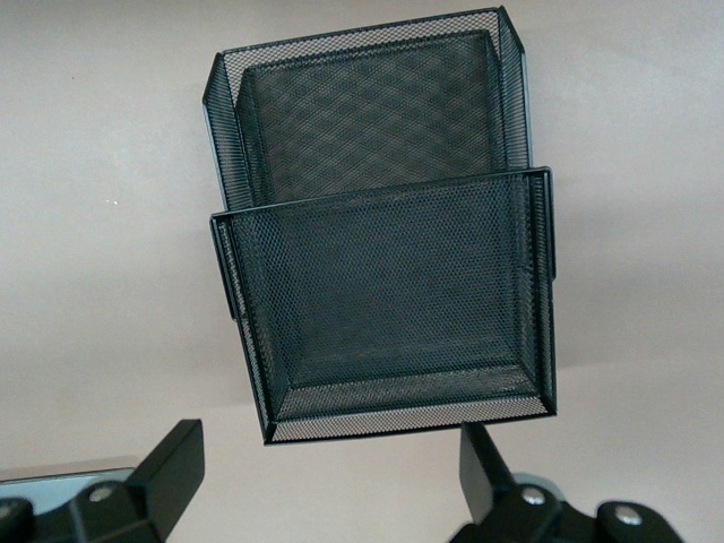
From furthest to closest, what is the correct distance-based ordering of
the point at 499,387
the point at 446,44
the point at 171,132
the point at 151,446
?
the point at 151,446 → the point at 171,132 → the point at 446,44 → the point at 499,387

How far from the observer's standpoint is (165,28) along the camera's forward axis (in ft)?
1.438

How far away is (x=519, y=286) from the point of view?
1.329 ft

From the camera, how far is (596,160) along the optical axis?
1.467ft

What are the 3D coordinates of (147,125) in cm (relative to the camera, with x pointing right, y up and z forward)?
(-23.0, 15.7, 46.1)

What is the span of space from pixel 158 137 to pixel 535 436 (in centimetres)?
54.7

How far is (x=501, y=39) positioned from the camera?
0.368 m

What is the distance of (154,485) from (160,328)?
0.441m

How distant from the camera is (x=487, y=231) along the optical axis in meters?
0.465

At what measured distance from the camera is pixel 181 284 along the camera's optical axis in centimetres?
50.0

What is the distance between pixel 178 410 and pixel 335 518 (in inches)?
9.63

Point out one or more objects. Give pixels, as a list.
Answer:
- two-tier mesh tray [385,283]

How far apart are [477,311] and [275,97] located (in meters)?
0.312

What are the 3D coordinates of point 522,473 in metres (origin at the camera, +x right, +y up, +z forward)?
(0.192, -0.244, 0.531)

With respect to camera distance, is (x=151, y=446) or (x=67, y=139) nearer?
(x=67, y=139)

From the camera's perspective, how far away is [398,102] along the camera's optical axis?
1.445ft

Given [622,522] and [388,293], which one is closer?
[622,522]

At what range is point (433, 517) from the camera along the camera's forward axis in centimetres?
55.5
